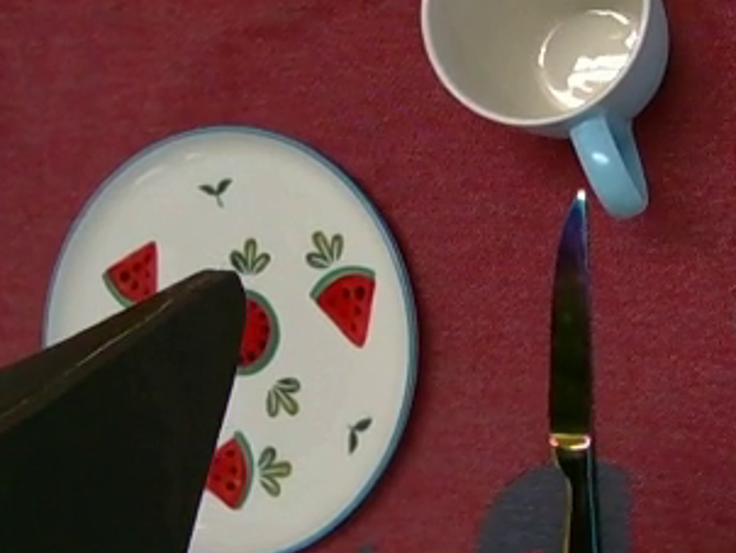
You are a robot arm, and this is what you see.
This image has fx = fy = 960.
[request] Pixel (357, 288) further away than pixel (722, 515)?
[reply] yes
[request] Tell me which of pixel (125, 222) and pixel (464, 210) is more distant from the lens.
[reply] pixel (125, 222)
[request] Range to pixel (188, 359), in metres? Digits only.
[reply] 0.134
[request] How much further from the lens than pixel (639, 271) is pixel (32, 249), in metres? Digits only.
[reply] 0.149
